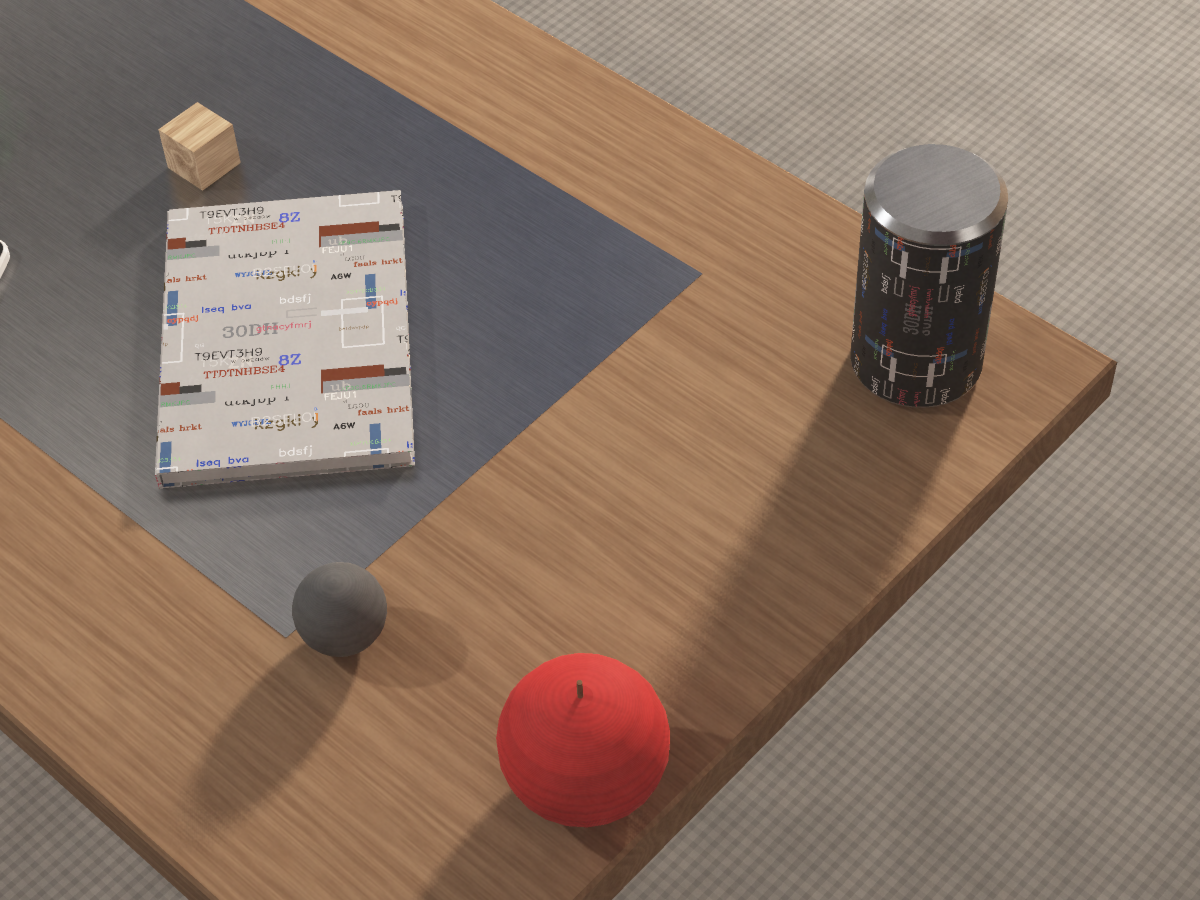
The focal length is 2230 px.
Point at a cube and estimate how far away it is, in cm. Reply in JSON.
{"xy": [199, 146], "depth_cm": 119.6}
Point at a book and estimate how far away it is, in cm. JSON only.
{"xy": [284, 341], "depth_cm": 112.6}
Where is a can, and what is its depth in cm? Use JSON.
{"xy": [926, 274], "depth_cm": 102.4}
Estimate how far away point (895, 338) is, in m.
1.06
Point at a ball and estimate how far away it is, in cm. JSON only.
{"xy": [339, 609], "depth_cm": 98.7}
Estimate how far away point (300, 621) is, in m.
0.99
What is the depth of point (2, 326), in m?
1.16
